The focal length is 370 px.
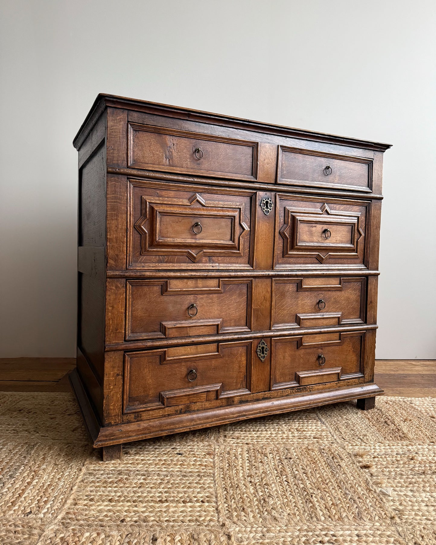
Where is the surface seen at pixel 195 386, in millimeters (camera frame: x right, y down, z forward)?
(-85, 429, 1382)

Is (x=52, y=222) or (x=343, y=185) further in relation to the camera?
(x=52, y=222)

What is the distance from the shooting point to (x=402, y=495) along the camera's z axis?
1112 mm

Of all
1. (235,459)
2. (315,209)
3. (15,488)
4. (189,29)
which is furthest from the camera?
(189,29)

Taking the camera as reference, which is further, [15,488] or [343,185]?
[343,185]

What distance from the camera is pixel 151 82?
211 centimetres

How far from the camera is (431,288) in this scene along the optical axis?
247 centimetres

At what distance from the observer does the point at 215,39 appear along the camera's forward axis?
7.02 ft

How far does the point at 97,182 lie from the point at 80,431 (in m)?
0.94

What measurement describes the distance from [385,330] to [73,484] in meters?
2.05

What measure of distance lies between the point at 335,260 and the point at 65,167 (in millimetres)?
1569

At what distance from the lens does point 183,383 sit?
4.47 feet

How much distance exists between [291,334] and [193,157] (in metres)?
0.81

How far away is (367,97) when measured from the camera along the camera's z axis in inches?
91.2

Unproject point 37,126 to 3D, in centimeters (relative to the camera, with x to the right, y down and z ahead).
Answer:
(-101, -82, 206)

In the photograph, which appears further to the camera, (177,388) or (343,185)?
(343,185)

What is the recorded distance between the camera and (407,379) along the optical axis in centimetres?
209

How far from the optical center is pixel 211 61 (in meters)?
2.15

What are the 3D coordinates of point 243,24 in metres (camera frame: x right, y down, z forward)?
(0.15, -1.45, 2.16)

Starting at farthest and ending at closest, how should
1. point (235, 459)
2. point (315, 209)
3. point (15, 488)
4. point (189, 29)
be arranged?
point (189, 29) > point (315, 209) > point (235, 459) > point (15, 488)

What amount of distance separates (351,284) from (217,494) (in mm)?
1037

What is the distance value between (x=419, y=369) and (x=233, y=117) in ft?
6.27

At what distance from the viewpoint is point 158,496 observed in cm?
107
